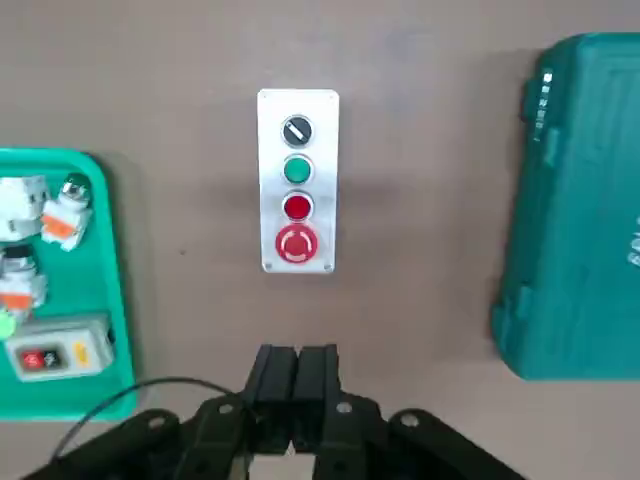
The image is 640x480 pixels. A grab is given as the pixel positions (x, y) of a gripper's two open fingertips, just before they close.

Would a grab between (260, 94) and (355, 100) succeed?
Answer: No

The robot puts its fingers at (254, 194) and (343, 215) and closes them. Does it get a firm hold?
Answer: Yes

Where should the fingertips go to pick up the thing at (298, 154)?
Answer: [[252, 183], [345, 185]]

